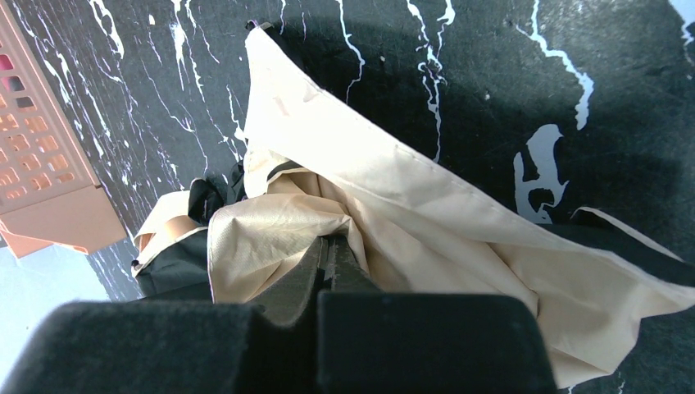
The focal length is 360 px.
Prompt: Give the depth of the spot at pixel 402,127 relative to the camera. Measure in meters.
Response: 0.120

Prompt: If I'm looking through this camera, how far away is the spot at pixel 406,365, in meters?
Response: 0.030

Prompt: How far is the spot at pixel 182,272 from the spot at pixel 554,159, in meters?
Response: 0.205

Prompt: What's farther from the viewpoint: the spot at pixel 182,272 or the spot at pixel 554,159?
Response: spot at pixel 182,272

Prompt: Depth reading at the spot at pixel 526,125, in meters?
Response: 0.095

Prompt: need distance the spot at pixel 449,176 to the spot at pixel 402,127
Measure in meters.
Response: 0.027

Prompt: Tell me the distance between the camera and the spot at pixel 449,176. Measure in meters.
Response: 0.103

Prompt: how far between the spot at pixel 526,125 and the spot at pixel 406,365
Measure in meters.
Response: 0.086

